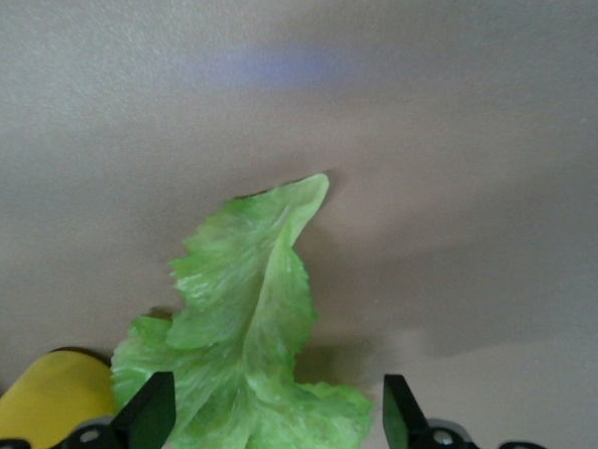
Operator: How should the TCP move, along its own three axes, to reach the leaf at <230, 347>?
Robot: Left by 22 mm, up by 16 mm, forward by 3 mm.
